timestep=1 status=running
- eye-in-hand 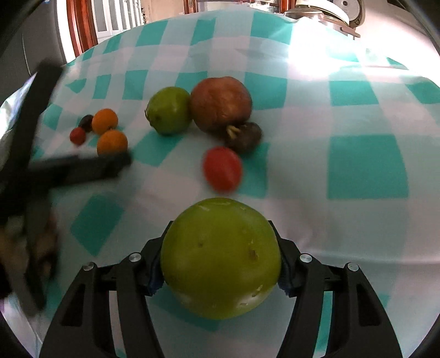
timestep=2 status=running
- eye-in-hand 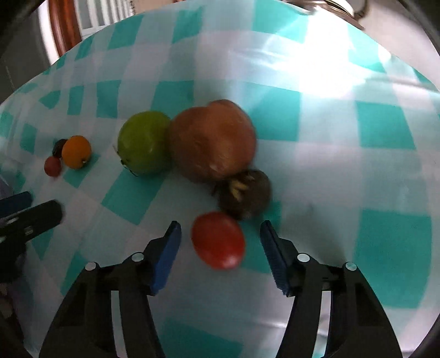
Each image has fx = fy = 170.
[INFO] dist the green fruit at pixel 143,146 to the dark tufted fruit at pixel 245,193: 0.10 m
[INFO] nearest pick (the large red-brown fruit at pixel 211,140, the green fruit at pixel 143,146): The large red-brown fruit
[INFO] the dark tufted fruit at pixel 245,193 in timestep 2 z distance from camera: 0.13 m
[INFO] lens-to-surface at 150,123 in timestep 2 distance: 0.14 m
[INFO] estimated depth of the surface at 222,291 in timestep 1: 0.06 m
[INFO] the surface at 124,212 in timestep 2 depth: 0.15 m
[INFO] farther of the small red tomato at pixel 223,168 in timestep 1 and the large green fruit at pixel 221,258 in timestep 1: The small red tomato
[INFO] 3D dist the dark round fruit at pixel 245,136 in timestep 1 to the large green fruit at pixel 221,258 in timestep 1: 0.12 m
